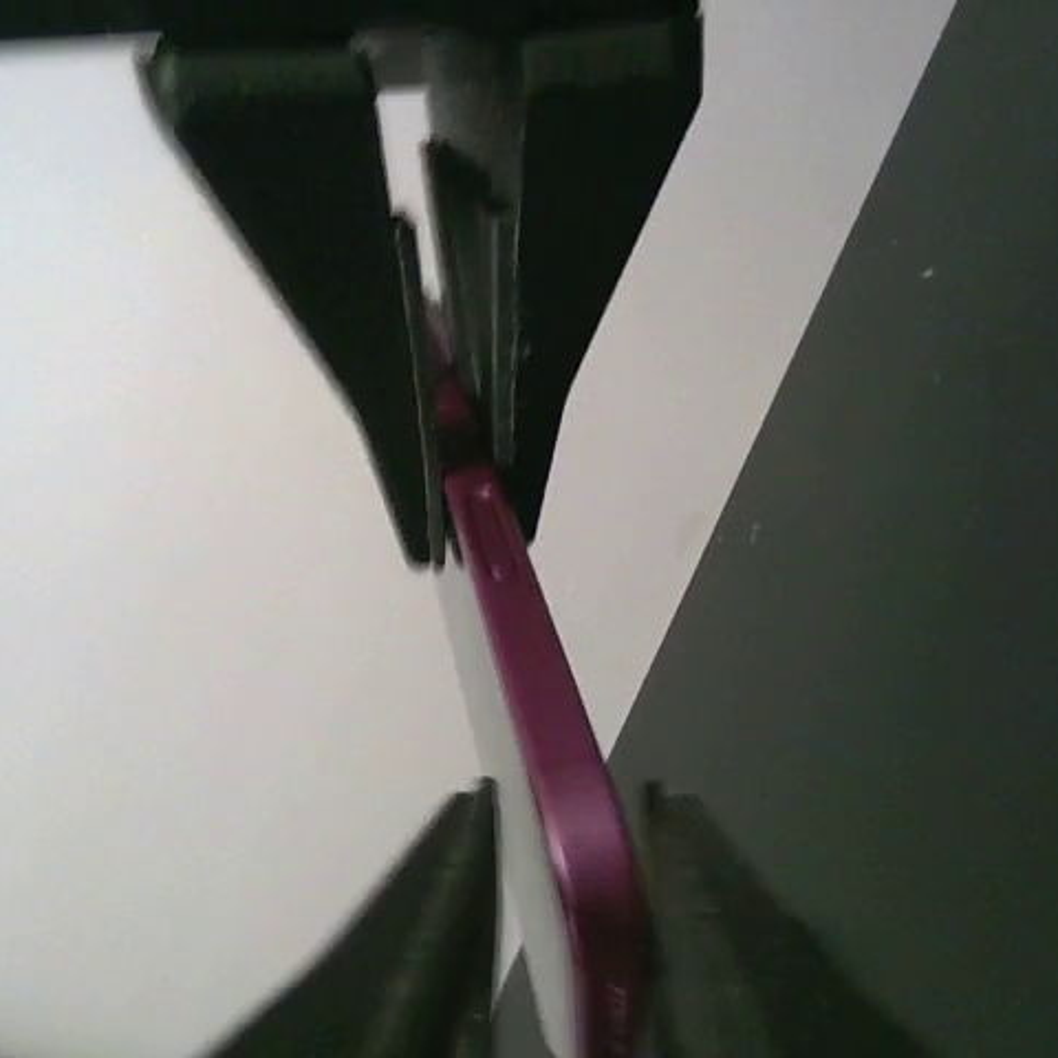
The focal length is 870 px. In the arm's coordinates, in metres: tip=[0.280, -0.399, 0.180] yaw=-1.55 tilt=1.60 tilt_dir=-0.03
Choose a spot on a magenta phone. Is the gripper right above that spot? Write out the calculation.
Magenta phone: at (569, 860)
Where the gripper would land: right of the picture
Gap right in the picture ≈ 0.011 m (measured parallel to the ground, though from here the point appears left of the landing spot)
Gap up in the picture ≈ -0.017 m
Picture right, in the arm's axes = (cos(yaw), sin(yaw)) = (cos(-1.55), sin(-1.55)) = (0.021, -1.000)
Picture up, in the arm's axes = (-sin(yaw), cos(yaw)) = (1.000, 0.021)
Move = gap right * picture right + gap up * picture up = 0.011 * (0.021, -1.000) + (-0.017) * (1.000, 0.021) = (-0.017, -0.011) m
New position = tip + move = (0.280, -0.399) + (-0.017, -0.011) = (0.263, -0.410) m
Distance to move = sqrt((-0.017)^2 + (-0.011)^2) = 0.02025 m
Lined up (within 0.02 m)? 0.02025 >= 0.02, so no
